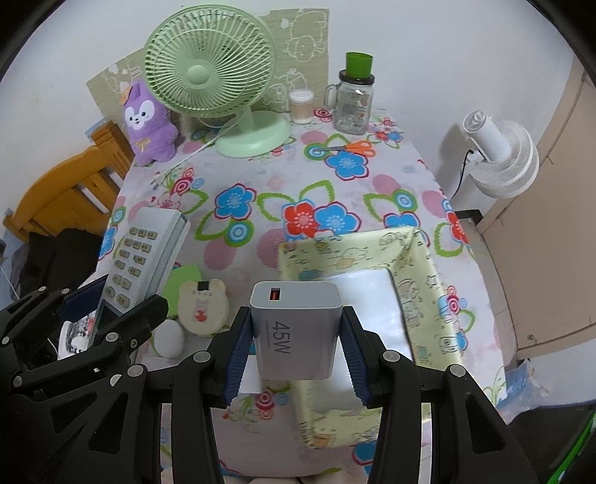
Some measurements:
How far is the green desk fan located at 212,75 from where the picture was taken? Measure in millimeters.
233 mm
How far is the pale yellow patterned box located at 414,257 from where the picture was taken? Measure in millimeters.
226 mm
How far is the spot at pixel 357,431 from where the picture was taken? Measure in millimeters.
151 mm
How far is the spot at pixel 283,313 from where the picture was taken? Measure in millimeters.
108 mm
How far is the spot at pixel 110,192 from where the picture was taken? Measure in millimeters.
562 mm
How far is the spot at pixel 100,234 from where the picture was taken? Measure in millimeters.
706 mm
